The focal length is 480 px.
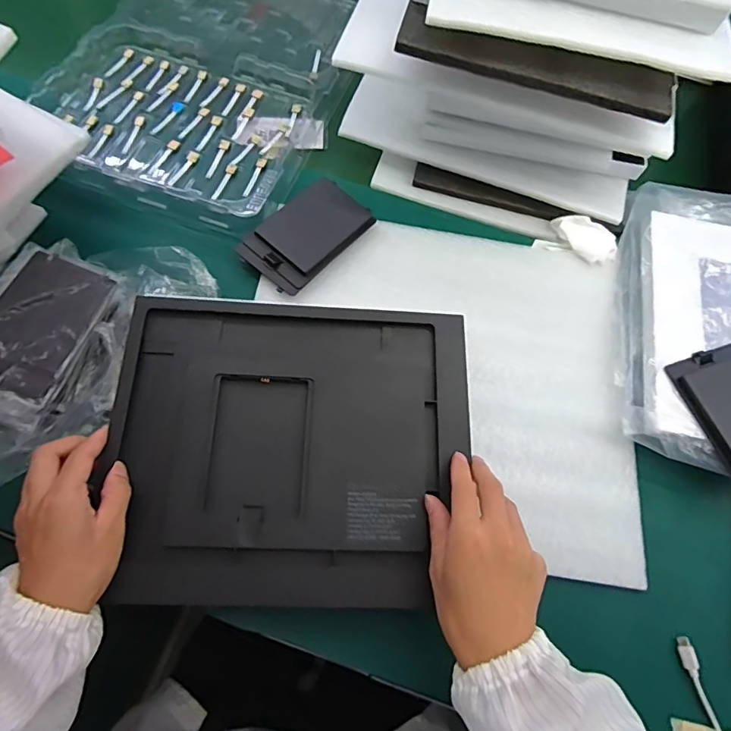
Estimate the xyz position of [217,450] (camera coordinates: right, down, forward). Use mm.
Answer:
(-121, 69, 391)

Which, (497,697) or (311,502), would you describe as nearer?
(497,697)

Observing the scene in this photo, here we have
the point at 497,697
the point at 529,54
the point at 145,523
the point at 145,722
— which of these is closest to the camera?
the point at 497,697

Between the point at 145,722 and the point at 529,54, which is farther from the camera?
the point at 145,722

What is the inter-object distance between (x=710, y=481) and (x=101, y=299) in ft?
1.895

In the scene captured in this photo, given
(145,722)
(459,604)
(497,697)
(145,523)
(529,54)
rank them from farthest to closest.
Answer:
(145,722) > (529,54) > (145,523) > (459,604) > (497,697)

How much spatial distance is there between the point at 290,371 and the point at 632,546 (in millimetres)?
330

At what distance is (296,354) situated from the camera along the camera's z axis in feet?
1.391

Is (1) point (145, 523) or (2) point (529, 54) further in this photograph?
(2) point (529, 54)

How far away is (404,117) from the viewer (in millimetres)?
530

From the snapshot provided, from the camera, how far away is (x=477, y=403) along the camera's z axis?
0.453 meters

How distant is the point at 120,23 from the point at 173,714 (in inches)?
31.73

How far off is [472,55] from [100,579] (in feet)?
1.643

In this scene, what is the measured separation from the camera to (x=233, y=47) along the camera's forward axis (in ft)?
2.087

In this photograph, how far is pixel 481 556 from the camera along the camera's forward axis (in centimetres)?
31.5

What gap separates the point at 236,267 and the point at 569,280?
349mm

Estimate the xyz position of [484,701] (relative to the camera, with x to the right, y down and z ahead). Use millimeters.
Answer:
(70, 198, 282)

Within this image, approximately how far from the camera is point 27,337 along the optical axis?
0.401m

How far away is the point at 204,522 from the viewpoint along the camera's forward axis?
37.0 cm

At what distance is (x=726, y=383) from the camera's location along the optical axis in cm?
43.5

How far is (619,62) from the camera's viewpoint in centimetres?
41.3

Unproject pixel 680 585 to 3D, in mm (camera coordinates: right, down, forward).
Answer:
(264, 184, 403)

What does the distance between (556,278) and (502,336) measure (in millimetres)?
94
